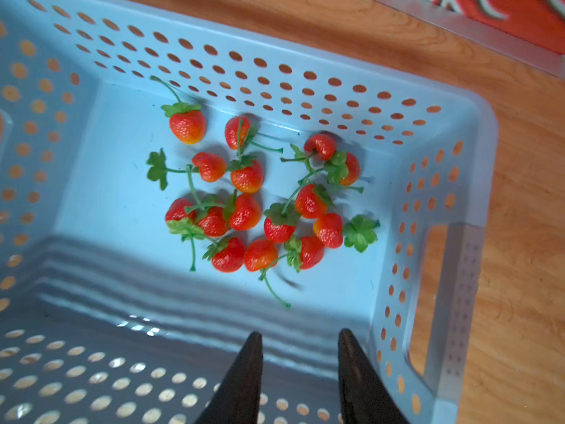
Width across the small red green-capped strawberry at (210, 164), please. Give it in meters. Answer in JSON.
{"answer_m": 0.025}
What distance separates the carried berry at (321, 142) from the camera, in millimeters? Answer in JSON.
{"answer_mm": 192}
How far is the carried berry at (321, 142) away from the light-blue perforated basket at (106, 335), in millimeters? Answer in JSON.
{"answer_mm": 218}
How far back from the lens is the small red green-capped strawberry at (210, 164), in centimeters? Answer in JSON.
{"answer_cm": 18.8}
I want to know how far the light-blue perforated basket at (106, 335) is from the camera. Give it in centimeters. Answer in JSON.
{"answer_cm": 18.3}
